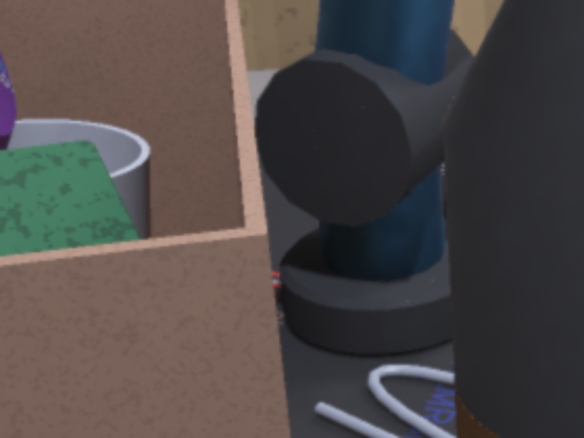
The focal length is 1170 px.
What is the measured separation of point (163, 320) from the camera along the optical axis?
0.948 ft

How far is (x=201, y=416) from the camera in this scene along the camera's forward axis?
30.1 centimetres

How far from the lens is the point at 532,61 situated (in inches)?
10.61

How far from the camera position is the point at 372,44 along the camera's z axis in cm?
59.1

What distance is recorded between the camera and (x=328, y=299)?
0.642 m
